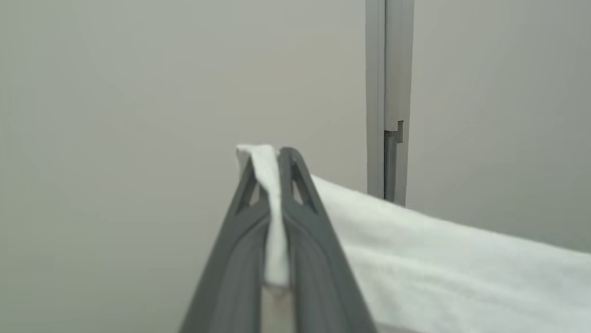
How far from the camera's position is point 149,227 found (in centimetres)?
47.8

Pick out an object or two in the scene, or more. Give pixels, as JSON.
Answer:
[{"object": "white sleeve", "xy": [474, 275]}]

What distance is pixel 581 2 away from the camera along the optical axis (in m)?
0.51

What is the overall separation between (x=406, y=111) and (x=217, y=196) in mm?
292

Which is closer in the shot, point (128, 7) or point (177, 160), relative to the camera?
point (128, 7)

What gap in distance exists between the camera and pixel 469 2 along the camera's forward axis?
47.3 centimetres

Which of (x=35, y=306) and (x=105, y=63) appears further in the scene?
(x=35, y=306)

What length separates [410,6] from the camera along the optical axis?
45.6cm

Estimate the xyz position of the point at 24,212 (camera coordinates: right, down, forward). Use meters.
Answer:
(-0.339, 0.058, 0.432)

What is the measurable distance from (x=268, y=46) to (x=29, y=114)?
0.29m

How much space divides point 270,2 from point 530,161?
49.6cm

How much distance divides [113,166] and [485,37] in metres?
0.54

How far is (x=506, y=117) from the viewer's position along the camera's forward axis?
1.814ft

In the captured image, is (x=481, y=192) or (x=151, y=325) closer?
(x=151, y=325)

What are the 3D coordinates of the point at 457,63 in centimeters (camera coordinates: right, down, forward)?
(23.2, -14.7, 50.1)

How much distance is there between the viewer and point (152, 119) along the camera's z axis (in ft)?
1.41

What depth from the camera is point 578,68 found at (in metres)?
0.55

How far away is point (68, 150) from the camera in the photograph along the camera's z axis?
1.374 feet
